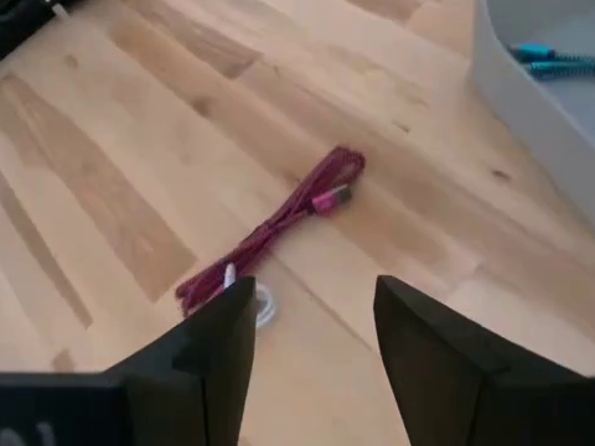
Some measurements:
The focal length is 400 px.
What is the distance between the camera and point <346, 309> (inches)? Number only.
Answer: 10.5
how far apart point <186, 280> and point <1, 102>
Measure in inches. Number only.
Answer: 13.9
For the log: distance between point <36, 61> and point <346, 309> (inches)? Number only.
Answer: 18.3
From this vantage point, how far off is point <186, 280> (inches)? Number only.
Answer: 11.3
Report the depth value at point <36, 61>. Measure in inches. Number only.
Answer: 18.0
Please tell me whether point <588, 66> or point <448, 373> is farther from the camera.
Answer: point <588, 66>
Measured from the camera, is point <1, 102> farther than point <238, 219>? (Y/N)
Answer: Y
I need the actual distance from point <238, 219> to point <448, 373>, not the on-screen one. Measure in inches. Number only.
Answer: 10.0
